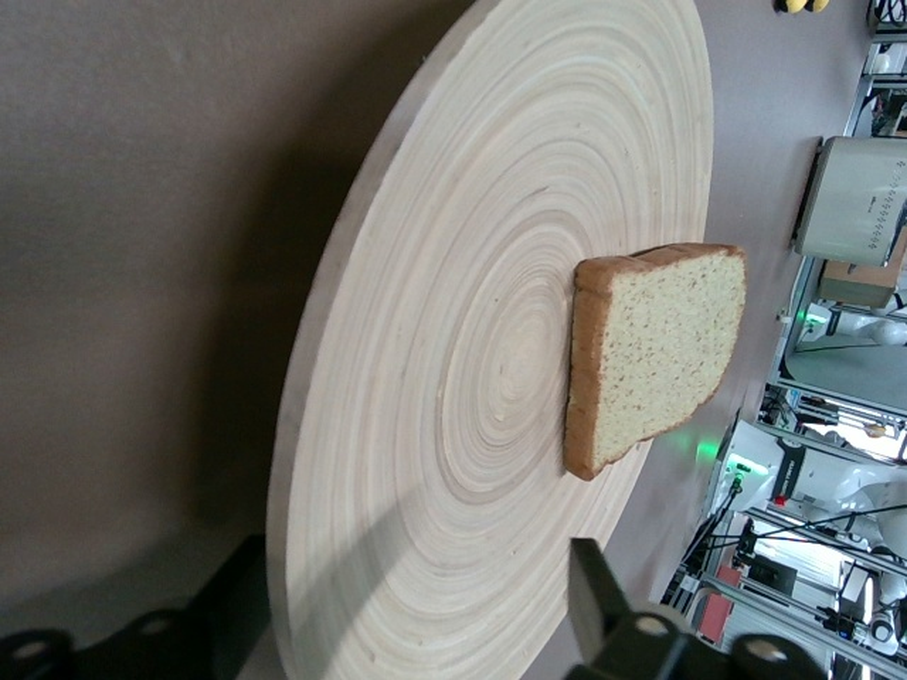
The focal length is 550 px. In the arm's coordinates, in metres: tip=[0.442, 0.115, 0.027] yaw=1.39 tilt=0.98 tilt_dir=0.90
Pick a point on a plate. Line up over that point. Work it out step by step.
Plate: pixel (468, 369)
Going straight down, the gripper lands at: (380, 527)
Gap right in the image ≈ 0.056 m
Gap up in the image ≈ 0.029 m
Image right, in the arm's axes = (cos(yaw), sin(yaw)) = (cos(1.39), sin(1.39)) = (0.180, 0.984)
Image up, in the arm's axes = (-sin(yaw), cos(yaw)) = (-0.984, 0.180)
Move = gap right * image right + gap up * image up = 0.056 * (0.180, 0.984) + 0.029 * (-0.984, 0.180) = (-0.018, 0.060) m
Goal = tip + move = (0.442, 0.115) + (-0.018, 0.060) = (0.424, 0.175) m
Distance to move = sqrt((-0.018)^2 + 0.060^2) = 0.063 m
Lined up before moving (within 0.02 m)? 0.063 >= 0.02, so no
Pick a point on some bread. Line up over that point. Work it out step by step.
Bread: pixel (659, 354)
Going straight down, the gripper lands at: (380, 527)
Gap right in the image ≈ 0.182 m
Gap up in the image ≈ -0.010 m, ignoring height (the point only appears above the landing spot because of the viewpoint)
Image right, in the arm's axes = (cos(yaw), sin(yaw)) = (cos(1.39), sin(1.39)) = (0.180, 0.984)
Image up, in the arm's axes = (-sin(yaw), cos(yaw)) = (-0.984, 0.180)
Move = gap right * image right + gap up * image up = 0.182 * (0.180, 0.984) + (-0.010) * (-0.984, 0.180) = (0.043, 0.177) m
Goal = tip + move = (0.442, 0.115) + (0.043, 0.177) = (0.485, 0.292) m
Distance to move = sqrt(0.043^2 + 0.177^2) = 0.182 m
Lined up before moving (within 0.02 m)? 0.182 >= 0.02, so no
